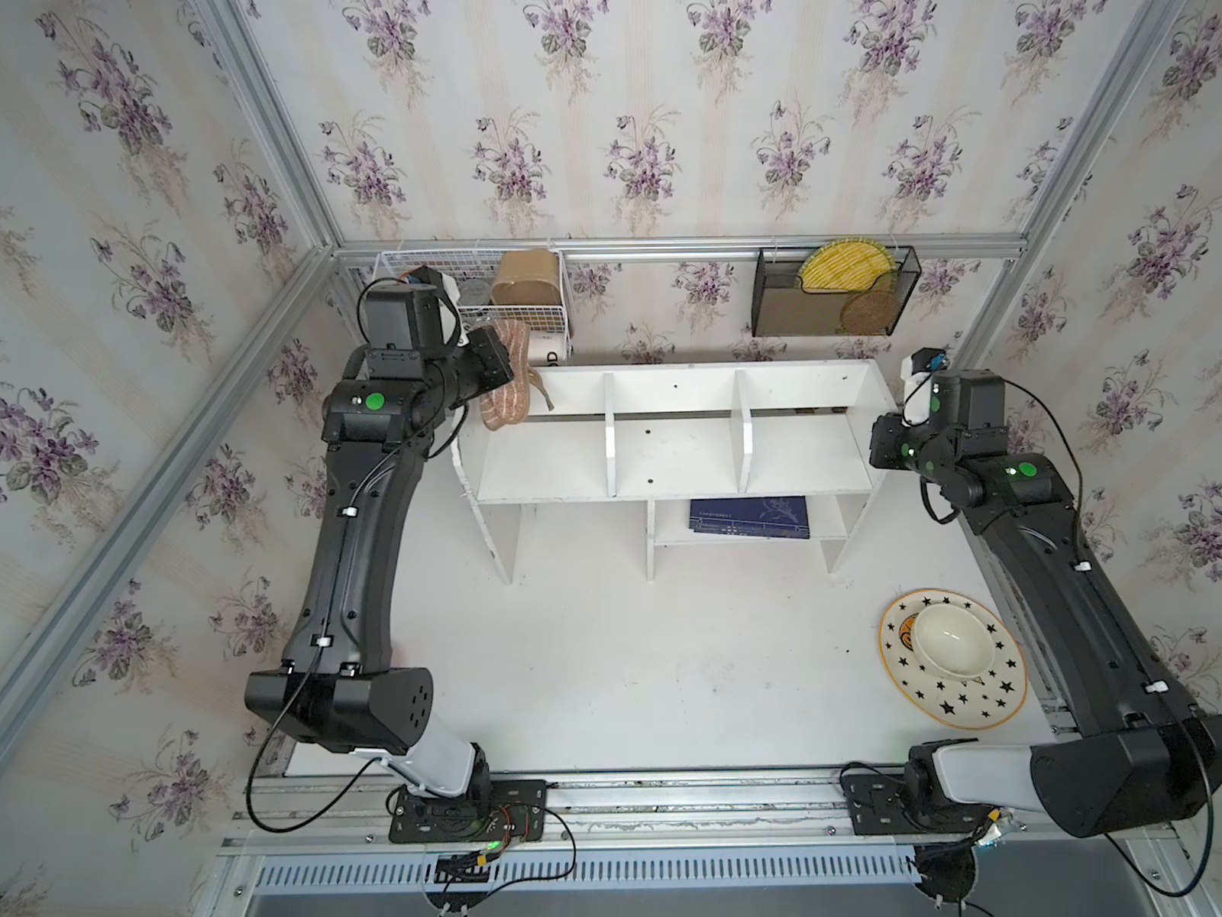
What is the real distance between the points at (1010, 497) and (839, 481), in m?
0.308
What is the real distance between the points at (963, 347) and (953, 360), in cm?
3.8
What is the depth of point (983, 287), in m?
1.053
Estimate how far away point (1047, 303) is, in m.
0.969
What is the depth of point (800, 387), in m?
0.820
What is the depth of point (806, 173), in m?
0.909
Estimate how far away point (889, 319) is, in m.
1.004
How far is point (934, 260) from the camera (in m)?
1.022
